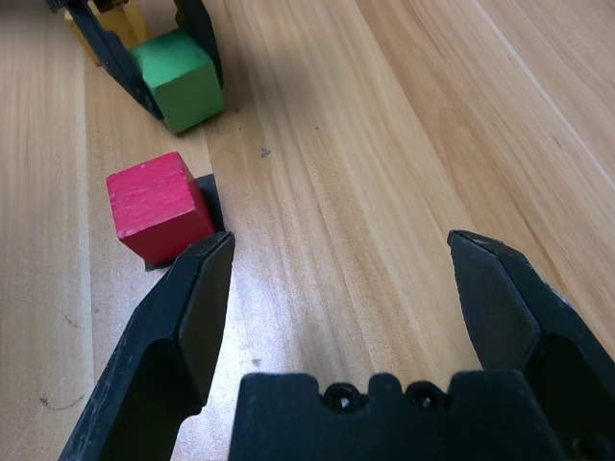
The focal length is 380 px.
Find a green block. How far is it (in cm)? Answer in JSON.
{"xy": [178, 71], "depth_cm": 22.6}
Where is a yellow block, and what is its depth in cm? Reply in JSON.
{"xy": [122, 19], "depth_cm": 26.2}
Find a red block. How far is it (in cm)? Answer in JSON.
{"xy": [160, 215], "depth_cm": 18.5}
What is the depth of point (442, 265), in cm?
20.5
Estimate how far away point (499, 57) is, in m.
0.269
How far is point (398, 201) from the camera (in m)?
0.224
